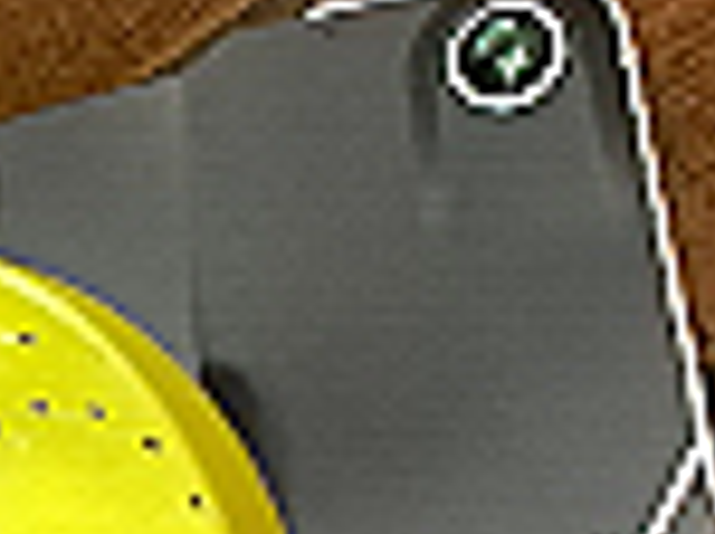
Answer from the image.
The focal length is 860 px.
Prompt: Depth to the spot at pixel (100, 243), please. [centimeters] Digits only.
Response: 52.7

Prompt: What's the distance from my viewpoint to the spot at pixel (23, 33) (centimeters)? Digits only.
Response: 84.3

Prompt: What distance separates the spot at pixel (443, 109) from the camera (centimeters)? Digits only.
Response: 45.9

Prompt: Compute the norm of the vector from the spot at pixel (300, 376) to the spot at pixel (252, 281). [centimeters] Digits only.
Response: 6.0

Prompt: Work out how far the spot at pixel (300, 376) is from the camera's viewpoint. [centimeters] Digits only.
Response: 45.8

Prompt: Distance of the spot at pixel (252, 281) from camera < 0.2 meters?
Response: no

